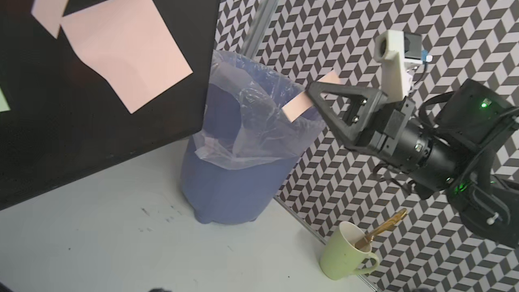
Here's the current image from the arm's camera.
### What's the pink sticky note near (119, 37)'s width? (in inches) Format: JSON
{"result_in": 2.7}

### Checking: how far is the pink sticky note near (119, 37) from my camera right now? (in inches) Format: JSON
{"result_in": 8.5}

